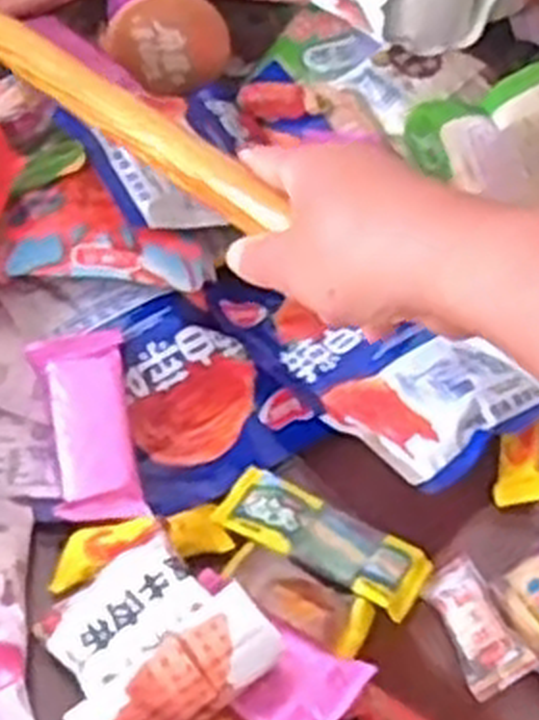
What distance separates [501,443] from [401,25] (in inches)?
8.81

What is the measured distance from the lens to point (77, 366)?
51.9 centimetres

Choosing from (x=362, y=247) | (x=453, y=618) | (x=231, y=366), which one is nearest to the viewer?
(x=362, y=247)

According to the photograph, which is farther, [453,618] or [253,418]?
[253,418]

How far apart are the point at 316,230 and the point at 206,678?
17.0cm

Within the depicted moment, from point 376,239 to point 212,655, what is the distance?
0.162 metres

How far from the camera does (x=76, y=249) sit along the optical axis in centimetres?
54.6

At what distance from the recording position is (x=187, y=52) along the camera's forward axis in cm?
67.1

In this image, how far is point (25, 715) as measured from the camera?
1.417ft

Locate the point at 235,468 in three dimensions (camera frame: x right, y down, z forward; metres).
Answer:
(-0.017, 0.055, 0.551)

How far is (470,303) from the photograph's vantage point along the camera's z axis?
1.200 feet

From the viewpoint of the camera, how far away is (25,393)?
53.2 cm

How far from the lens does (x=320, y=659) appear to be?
42.8 centimetres

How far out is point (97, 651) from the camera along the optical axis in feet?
1.411

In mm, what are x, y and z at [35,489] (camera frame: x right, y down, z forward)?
(-108, 60, 504)

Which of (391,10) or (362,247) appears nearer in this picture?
(362,247)

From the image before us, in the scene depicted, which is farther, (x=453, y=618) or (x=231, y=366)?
(x=231, y=366)

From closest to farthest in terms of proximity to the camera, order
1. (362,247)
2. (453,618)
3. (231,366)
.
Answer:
1. (362,247)
2. (453,618)
3. (231,366)

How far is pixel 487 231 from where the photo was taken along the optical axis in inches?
14.24

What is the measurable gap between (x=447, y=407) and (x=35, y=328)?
8.20 inches

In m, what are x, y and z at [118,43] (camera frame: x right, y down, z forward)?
(-0.093, -0.194, 0.663)

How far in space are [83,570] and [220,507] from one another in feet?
0.233

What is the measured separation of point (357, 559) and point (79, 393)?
14.9 cm
